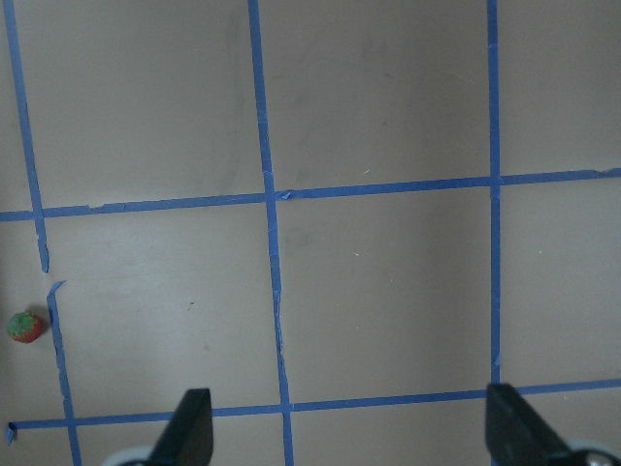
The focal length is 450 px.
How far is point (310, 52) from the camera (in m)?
0.45
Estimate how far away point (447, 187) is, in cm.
47.1
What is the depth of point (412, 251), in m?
0.48
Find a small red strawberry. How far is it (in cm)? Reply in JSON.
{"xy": [24, 327], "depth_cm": 46.1}
